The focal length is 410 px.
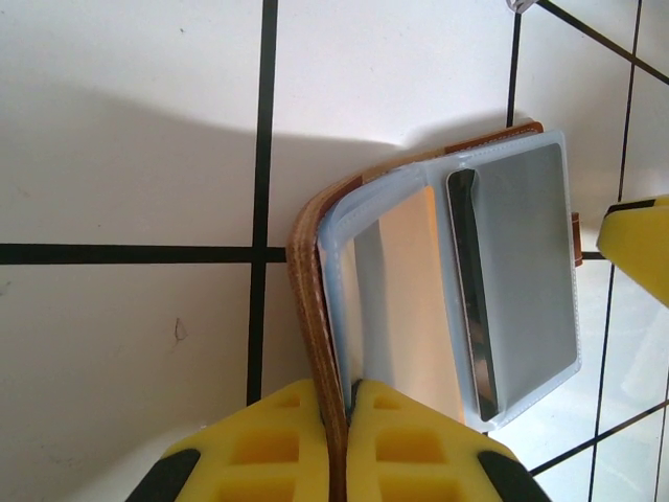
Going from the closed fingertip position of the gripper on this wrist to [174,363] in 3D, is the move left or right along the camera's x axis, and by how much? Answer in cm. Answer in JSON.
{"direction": "left", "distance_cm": 3.8}

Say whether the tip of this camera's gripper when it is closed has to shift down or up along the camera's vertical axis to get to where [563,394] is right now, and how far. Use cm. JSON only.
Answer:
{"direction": "down", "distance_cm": 3.4}

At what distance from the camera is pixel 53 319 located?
8.1cm

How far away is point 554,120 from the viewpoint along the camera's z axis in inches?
6.79

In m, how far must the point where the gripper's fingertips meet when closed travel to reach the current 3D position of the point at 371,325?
0.020

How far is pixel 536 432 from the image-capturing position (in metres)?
0.187

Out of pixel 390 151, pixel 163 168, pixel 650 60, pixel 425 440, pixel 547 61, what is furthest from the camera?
pixel 650 60

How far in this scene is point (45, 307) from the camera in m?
0.080

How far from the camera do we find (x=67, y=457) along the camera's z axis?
84 mm

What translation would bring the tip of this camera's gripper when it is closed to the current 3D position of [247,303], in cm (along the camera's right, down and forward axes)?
(-2.3, -2.2, 1.0)

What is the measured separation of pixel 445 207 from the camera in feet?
0.399

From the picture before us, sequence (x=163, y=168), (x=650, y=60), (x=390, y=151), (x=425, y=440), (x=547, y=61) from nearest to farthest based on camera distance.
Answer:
(x=425, y=440)
(x=163, y=168)
(x=390, y=151)
(x=547, y=61)
(x=650, y=60)

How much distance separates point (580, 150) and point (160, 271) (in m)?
0.186

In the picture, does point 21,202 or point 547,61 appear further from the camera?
point 547,61

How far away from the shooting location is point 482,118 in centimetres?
14.7

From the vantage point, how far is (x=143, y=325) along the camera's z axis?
90mm

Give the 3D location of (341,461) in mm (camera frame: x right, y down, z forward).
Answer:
(1, 34, 67)

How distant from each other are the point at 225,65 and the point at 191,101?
0.012 metres

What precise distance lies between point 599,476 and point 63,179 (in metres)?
0.287

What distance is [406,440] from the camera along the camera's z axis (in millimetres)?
71

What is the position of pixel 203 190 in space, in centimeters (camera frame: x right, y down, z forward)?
(-3.0, -1.4, 9.5)

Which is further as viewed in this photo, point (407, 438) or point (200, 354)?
point (200, 354)

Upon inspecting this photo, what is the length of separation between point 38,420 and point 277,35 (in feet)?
0.328

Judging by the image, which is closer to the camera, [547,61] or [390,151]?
[390,151]

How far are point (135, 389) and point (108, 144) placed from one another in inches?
2.07

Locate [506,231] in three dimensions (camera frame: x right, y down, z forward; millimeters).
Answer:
(59, -7, 140)

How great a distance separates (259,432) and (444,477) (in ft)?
0.102
